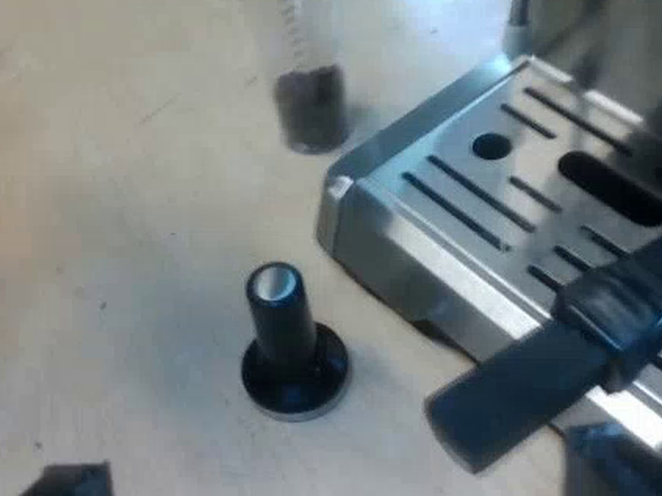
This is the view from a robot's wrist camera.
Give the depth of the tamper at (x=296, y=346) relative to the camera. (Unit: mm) Roughly 411mm from the viewpoint.
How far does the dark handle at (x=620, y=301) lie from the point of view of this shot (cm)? Around 26cm.
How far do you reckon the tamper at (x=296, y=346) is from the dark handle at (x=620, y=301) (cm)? It comes to 18cm.
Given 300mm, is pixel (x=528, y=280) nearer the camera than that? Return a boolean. False
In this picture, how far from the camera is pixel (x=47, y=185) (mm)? That's 549mm.
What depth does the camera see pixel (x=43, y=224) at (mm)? Roughly 529mm from the viewpoint.
